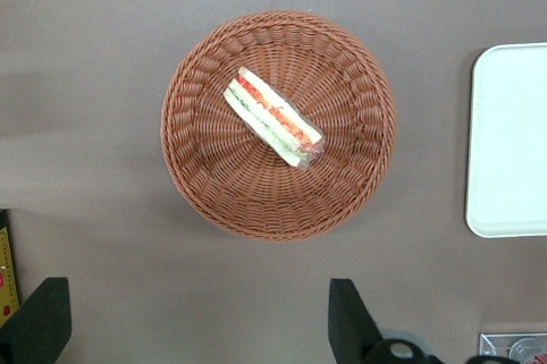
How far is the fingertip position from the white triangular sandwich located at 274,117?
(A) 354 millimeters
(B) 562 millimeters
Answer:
A
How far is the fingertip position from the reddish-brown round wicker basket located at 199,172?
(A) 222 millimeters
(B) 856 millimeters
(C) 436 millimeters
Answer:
C
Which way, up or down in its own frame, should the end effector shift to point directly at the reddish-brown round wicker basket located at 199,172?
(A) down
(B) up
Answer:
A
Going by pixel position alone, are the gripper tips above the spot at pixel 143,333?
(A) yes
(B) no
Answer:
A
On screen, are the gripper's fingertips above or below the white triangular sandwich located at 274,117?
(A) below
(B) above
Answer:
A
